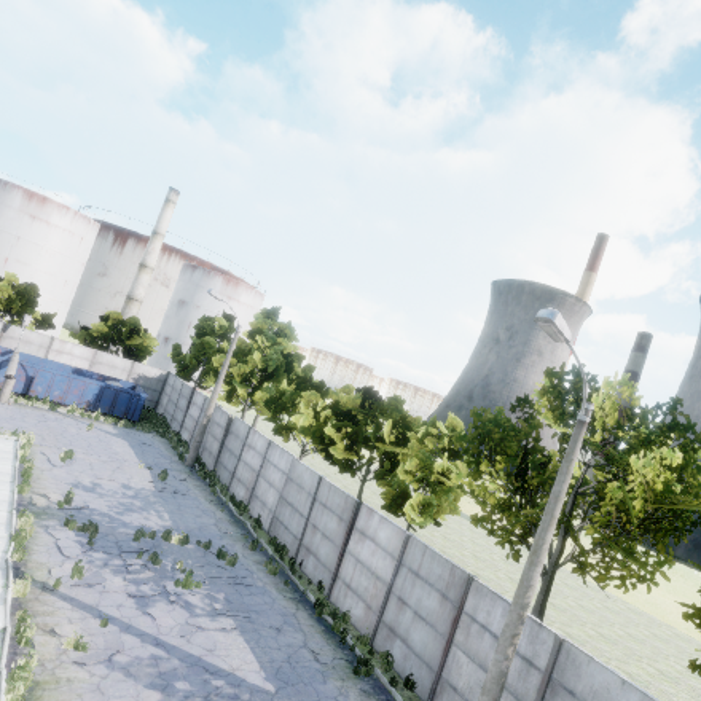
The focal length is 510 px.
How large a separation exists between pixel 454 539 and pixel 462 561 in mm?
5278

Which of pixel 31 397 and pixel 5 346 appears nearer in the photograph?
pixel 31 397

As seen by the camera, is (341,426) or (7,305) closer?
(341,426)

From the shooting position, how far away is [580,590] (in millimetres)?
31901

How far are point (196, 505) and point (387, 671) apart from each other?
1281cm

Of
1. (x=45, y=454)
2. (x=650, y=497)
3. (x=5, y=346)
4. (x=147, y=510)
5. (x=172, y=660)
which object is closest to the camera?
(x=172, y=660)

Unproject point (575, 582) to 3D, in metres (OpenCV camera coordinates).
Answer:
(15.83, 16.36, 33.73)

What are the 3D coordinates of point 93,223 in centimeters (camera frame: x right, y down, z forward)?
(-3354, -1621, 7074)

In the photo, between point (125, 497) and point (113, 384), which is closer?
point (125, 497)

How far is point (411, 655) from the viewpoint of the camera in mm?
14232

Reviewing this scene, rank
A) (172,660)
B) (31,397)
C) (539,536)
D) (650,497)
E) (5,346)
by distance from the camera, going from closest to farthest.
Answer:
(539,536), (172,660), (650,497), (31,397), (5,346)

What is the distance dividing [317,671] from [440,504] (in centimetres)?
1150

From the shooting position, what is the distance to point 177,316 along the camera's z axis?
77.3 metres

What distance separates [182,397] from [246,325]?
4148 centimetres

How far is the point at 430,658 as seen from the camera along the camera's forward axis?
13.7 metres

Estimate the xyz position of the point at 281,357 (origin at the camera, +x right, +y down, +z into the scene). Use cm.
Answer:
(-469, 67, 3560)

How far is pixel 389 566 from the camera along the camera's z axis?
1616cm

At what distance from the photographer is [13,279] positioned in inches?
1606

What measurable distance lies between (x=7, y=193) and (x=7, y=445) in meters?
52.4

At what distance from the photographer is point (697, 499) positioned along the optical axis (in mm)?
13797

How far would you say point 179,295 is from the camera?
78.2 meters

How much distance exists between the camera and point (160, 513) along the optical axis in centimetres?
2139

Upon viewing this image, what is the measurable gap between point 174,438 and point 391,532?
24710mm
